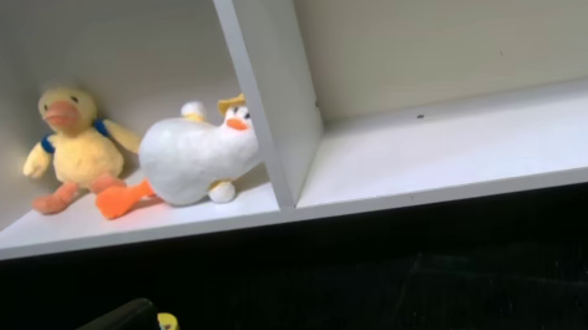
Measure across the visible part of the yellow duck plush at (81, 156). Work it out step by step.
Actual size ≈ 11.1 cm
Endpoints: (71, 200), (94, 101)
Apparent size = √((94 − 71)² + (200 − 101)²) = 102 px
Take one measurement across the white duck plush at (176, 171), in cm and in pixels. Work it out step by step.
Actual size ≈ 7.5 cm
Endpoints: (169, 119), (181, 204)
Apparent size = √((181 − 169)² + (204 − 119)²) = 86 px
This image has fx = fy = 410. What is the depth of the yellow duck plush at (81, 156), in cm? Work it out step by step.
Depth = focal length × actual size ÷ apparent size = 410 × 11.1 ÷ 102 = 44.6 cm
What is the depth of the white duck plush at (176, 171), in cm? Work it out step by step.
Depth = focal length × actual size ÷ apparent size = 410 × 7.5 ÷ 86 = 35.8 cm
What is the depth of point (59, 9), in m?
0.42
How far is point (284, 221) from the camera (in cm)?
33.0
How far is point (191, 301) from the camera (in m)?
0.39
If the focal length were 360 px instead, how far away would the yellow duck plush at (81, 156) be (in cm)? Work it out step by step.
Depth = focal length × actual size ÷ apparent size = 360 × 11.1 ÷ 102 = 39.2 cm
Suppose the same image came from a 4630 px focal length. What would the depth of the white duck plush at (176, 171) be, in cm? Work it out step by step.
Depth = focal length × actual size ÷ apparent size = 4630 × 7.5 ÷ 86 = 403.8 cm
